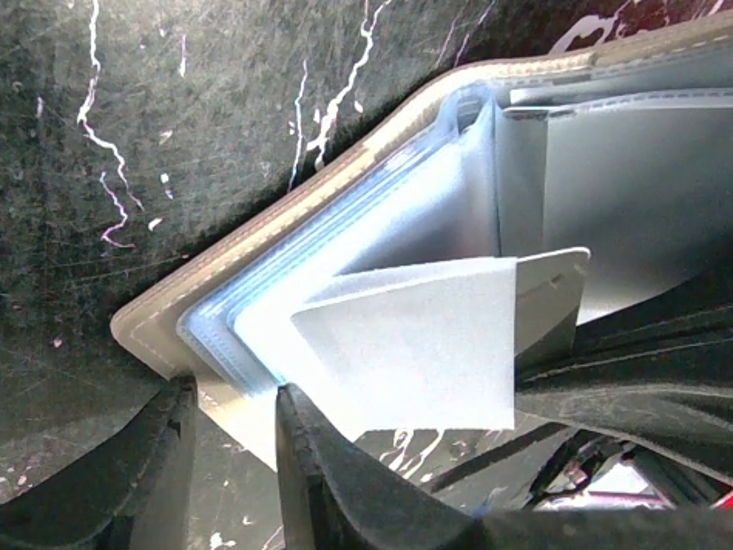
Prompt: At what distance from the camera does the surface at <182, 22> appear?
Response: 8.9 cm

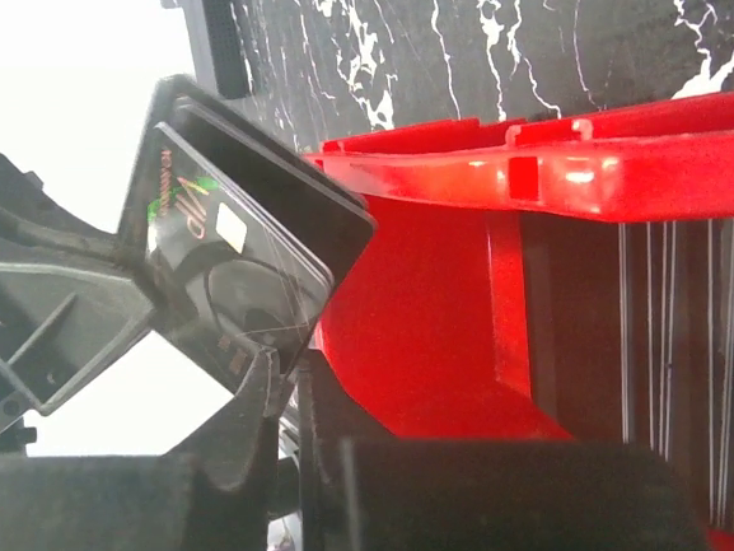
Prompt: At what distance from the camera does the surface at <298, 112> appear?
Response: 39.5 cm

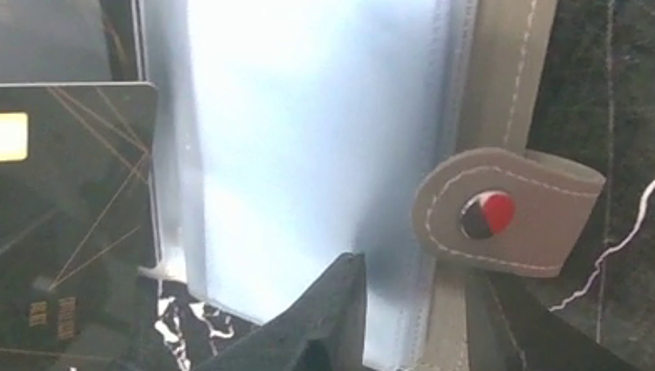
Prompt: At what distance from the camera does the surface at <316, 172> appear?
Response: 15.3 cm

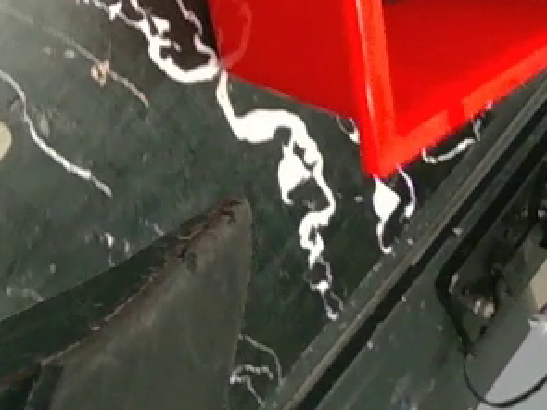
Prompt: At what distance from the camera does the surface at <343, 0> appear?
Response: 19.2 cm

